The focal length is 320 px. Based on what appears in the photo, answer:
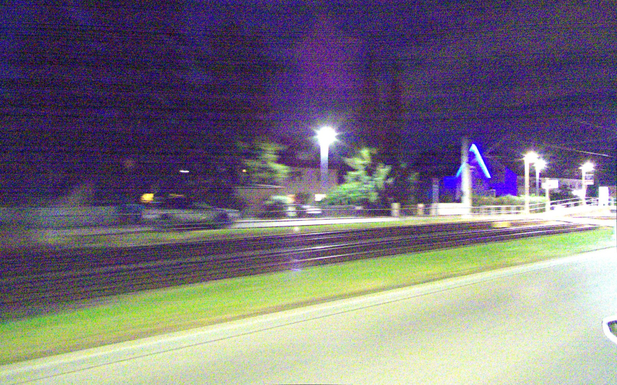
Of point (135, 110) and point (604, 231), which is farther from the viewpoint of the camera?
point (135, 110)

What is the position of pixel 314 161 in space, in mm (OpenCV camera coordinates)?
(428, -4211, 41692)

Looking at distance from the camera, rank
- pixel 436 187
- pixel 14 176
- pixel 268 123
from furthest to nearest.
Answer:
pixel 436 187 → pixel 268 123 → pixel 14 176

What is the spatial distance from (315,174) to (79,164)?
28.2 meters

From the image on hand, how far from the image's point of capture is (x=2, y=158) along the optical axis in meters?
15.1

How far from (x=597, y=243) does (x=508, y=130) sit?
43.7ft

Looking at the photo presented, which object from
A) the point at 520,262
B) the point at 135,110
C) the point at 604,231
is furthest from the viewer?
the point at 135,110

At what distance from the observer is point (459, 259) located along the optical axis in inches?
269

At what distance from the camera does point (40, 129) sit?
17953 mm

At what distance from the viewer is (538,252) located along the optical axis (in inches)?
297

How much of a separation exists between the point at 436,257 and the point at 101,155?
1821 cm

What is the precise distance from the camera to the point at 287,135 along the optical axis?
44.0 metres

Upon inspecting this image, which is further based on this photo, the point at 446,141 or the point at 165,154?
the point at 446,141

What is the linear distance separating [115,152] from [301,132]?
30.5 metres

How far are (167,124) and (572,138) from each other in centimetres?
2402

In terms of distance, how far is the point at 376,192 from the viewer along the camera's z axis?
88.5ft

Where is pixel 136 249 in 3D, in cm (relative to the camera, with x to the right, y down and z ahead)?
(-576, 174, 1046)

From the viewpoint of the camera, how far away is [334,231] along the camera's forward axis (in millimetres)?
14579

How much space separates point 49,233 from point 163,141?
8.12 m

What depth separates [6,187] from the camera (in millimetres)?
15783

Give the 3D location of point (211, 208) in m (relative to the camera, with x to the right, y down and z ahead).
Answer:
(-4.72, 0.63, 15.10)

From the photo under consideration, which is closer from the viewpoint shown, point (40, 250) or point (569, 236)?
point (40, 250)

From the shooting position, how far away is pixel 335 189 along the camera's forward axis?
28.1m
